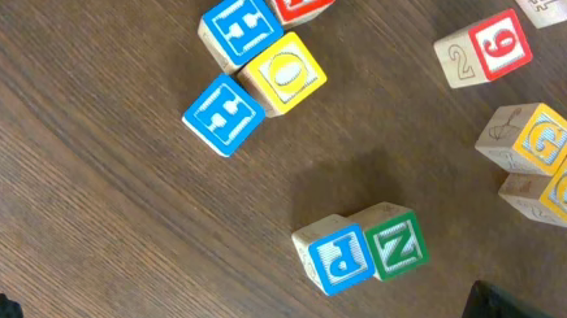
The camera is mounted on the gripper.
the blue block at (340, 252) grip opening (mm): 29
the blue-faced cube at (238, 30) depth from viewpoint (mm): 204
